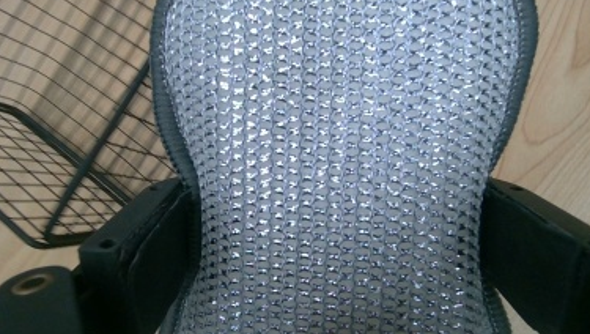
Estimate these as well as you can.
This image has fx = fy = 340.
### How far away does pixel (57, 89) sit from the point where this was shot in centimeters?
23.7 centimeters

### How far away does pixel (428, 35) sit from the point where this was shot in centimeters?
7.4 centimeters

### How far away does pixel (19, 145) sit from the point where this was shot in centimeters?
23.7 centimeters

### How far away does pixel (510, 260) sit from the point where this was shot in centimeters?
7.5 centimeters

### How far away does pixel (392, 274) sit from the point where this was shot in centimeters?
7.8 centimeters

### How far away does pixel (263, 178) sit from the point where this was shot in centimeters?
7.7 centimeters

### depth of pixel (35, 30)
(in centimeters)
24.7 centimeters

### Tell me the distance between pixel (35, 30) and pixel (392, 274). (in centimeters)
29.7 centimeters

